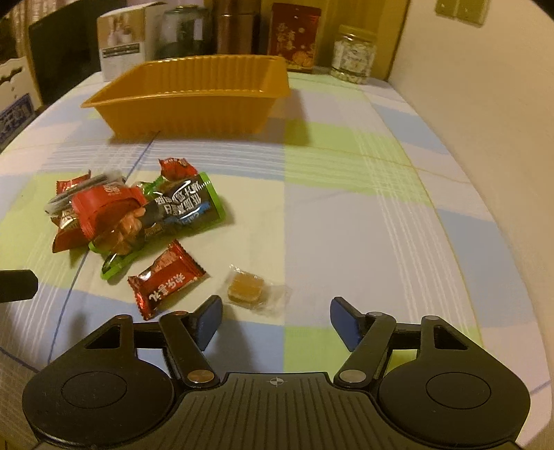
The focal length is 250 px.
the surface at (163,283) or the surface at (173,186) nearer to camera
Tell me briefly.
The surface at (163,283) is the nearer one.
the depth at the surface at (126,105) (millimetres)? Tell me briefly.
About 248 millimetres.
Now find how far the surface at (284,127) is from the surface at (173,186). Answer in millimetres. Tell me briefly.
roughly 192 millimetres
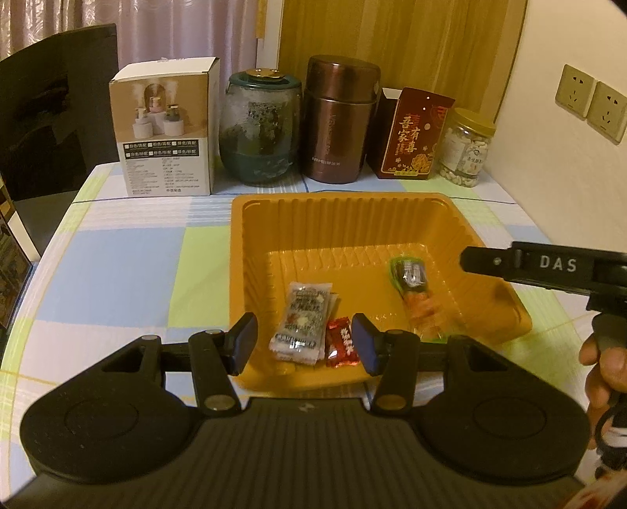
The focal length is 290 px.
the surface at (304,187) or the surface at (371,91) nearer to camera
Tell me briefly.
The surface at (371,91) is the nearer one.
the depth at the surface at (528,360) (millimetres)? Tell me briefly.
About 251 millimetres.
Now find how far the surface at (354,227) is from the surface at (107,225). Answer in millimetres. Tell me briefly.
roughly 328 millimetres
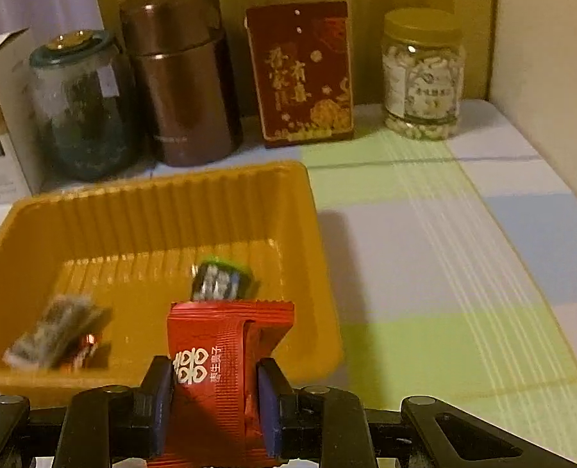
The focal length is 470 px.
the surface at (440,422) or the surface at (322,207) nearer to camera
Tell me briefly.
The surface at (440,422) is the nearer one.
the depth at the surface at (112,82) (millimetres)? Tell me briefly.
About 476 millimetres.
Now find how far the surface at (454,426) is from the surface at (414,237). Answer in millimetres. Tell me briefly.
roughly 351 millimetres
